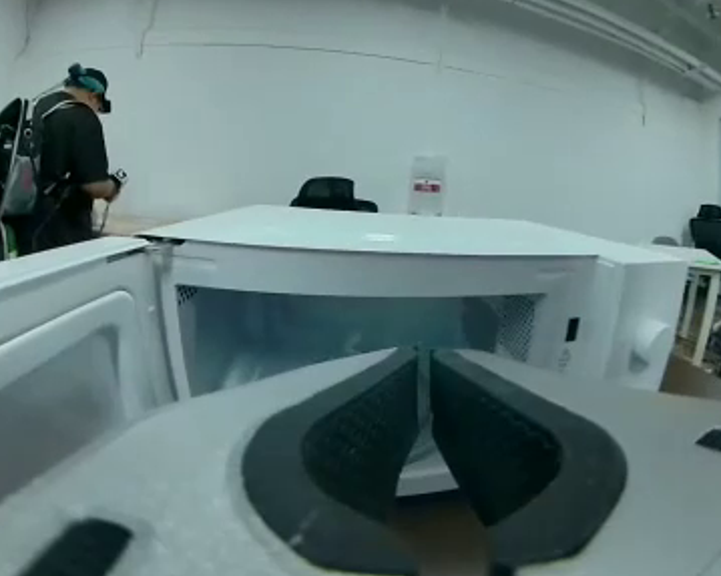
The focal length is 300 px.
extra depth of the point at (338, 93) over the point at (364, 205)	0.50 m
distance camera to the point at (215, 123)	2.06 m
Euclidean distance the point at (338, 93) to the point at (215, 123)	0.99 m
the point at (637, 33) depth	1.26 m
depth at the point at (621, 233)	2.35 m
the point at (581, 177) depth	2.17 m
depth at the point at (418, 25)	1.80 m
